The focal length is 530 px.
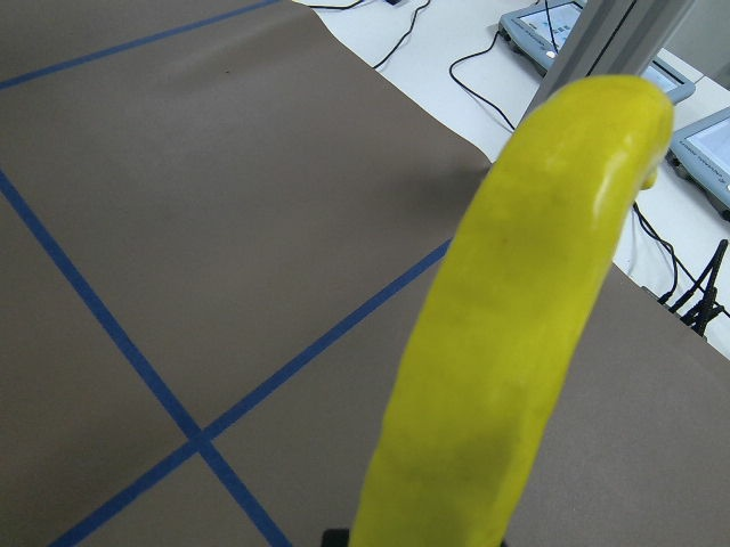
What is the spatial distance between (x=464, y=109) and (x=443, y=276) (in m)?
0.71

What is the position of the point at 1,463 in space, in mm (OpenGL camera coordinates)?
(-229, -121, -330)

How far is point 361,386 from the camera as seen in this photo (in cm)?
40.5

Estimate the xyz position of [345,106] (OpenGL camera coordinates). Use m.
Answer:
(-0.022, 0.183, -0.582)

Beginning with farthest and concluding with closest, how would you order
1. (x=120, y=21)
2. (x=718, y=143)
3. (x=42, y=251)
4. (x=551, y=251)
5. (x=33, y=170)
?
(x=718, y=143)
(x=120, y=21)
(x=33, y=170)
(x=42, y=251)
(x=551, y=251)

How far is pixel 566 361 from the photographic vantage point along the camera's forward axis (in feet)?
0.42

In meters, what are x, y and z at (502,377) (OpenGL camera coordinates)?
(0.031, -0.024, -0.118)

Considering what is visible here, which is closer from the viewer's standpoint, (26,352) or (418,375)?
(418,375)

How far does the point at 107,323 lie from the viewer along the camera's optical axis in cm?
39.3

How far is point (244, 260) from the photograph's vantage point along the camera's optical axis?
0.45 m

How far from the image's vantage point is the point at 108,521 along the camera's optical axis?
324 millimetres

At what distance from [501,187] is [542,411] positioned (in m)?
0.06

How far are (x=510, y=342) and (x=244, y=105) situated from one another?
49.9 cm

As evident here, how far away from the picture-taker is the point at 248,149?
0.52 m

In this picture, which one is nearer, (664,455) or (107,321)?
(107,321)

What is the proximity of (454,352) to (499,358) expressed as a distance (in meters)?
0.01

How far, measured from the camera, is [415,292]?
0.46m

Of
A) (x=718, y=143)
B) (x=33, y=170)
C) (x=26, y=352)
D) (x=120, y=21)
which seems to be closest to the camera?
(x=26, y=352)

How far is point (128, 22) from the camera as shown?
0.59 metres

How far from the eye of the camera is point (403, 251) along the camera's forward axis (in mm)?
486

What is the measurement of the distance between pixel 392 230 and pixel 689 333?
0.979ft

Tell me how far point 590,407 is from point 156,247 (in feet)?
1.25

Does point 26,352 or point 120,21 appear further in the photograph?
point 120,21
